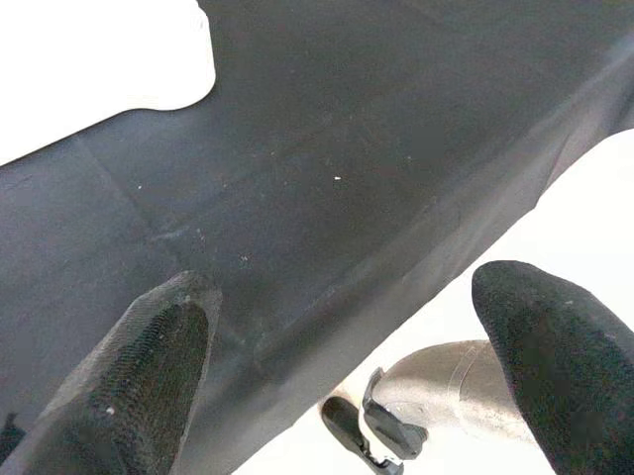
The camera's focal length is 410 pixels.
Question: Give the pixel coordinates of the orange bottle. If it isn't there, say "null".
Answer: null

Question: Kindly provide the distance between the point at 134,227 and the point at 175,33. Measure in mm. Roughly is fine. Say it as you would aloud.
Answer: one hundred eleven millimetres

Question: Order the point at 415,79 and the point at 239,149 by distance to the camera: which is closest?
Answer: the point at 239,149

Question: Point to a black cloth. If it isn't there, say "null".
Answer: 327,149

